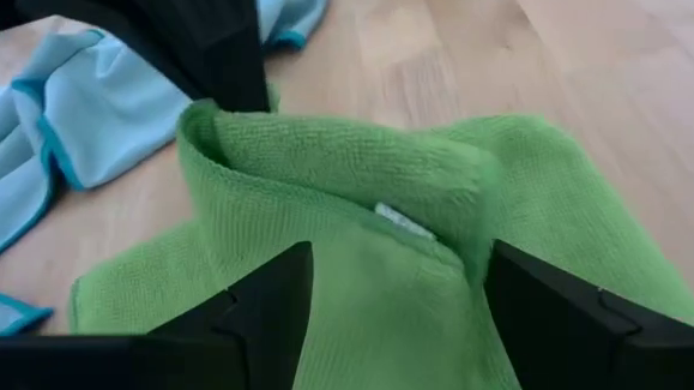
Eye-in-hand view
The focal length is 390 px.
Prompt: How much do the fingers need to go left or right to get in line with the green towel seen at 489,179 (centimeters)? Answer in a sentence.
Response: With respect to the gripper tips, the lateral displacement of the green towel seen at 489,179 is 2.3 centimetres right.

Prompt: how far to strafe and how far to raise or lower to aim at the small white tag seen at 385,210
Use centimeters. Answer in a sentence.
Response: Depth aside, aligning with the small white tag seen at 385,210 needs a move of 0.3 centimetres left and 1.1 centimetres up.

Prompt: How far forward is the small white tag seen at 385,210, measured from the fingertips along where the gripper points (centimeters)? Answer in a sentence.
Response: Looking down the gripper's axis, the fingertips are behind the small white tag seen at 385,210 by 0.7 centimetres.

